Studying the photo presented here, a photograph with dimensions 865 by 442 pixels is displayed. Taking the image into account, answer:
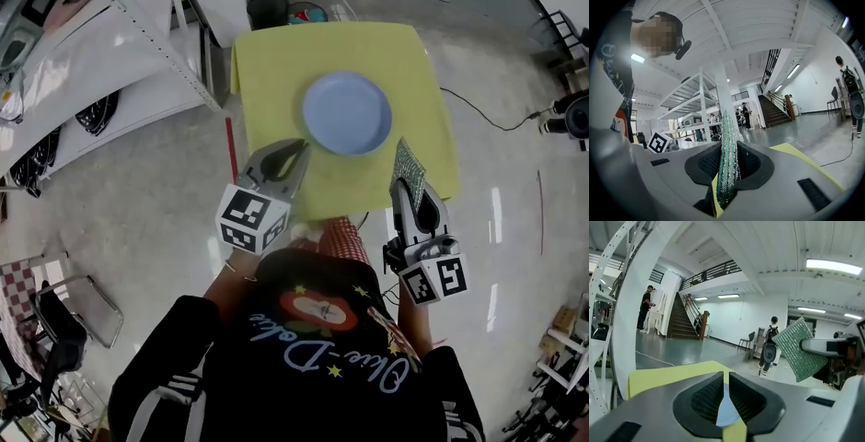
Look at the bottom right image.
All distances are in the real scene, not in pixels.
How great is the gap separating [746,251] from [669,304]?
2616 mm

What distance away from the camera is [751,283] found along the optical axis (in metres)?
2.753

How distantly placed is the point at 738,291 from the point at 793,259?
2785 millimetres

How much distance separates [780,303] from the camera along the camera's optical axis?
3.173 m

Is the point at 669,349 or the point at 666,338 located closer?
the point at 669,349

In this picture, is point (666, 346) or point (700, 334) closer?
point (666, 346)

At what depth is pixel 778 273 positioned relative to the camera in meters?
2.014

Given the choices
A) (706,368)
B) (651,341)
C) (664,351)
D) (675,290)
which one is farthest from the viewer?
(675,290)

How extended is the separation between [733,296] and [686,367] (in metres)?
3.820

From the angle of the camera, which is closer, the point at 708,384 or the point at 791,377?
the point at 708,384

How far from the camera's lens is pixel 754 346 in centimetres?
346.8

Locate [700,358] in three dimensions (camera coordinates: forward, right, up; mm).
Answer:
(1834, -571, -607)

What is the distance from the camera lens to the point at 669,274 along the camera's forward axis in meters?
2.949

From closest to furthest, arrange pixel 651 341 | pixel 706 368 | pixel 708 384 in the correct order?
pixel 708 384
pixel 706 368
pixel 651 341

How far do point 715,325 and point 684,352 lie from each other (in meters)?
2.885

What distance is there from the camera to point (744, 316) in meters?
3.898

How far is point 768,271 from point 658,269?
20.494ft

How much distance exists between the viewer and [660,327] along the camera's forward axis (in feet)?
8.545

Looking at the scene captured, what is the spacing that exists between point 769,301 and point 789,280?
124.7 cm

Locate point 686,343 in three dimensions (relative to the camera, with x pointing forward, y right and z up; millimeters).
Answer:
(2638, -1275, -383)

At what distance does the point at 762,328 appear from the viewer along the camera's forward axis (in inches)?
136.37

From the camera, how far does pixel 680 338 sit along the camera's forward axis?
9.766 ft

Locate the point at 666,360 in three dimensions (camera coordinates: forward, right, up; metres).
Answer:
(1.310, -1.046, -0.504)
